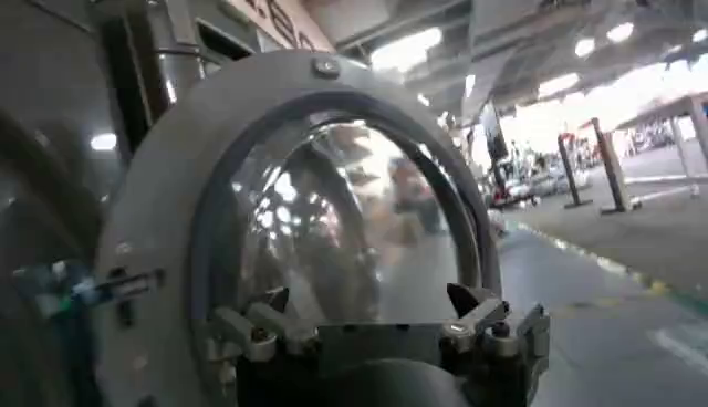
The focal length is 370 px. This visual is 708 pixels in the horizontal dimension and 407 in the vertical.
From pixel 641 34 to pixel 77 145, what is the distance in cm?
620.5

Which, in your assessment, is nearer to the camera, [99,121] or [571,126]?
[99,121]

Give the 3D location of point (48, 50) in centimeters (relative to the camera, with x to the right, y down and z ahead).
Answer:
(-26.1, -13.2, 31.2)

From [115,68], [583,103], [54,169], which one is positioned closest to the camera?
[54,169]

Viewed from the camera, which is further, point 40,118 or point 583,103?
point 583,103

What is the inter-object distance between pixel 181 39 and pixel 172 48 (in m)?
0.021

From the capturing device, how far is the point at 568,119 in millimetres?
5007

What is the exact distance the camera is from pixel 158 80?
1.441 ft

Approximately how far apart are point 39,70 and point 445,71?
5.951 m

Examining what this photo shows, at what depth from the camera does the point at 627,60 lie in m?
4.694

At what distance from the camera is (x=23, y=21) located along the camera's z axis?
11.80 inches

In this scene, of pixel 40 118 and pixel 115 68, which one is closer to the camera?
pixel 40 118

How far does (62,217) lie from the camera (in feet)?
0.924

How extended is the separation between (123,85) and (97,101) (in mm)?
80

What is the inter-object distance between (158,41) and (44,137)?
0.721 ft

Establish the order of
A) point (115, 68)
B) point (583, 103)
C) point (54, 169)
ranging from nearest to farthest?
point (54, 169), point (115, 68), point (583, 103)

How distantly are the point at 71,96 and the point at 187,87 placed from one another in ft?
0.502

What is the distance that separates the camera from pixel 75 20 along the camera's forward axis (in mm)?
347

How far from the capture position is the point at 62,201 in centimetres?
28.5

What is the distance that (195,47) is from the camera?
47.7 cm

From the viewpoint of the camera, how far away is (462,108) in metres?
5.805

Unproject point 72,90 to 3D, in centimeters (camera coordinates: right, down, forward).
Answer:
(-24.9, -10.2, 32.4)

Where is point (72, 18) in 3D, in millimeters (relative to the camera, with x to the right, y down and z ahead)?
(-264, -176, 344)
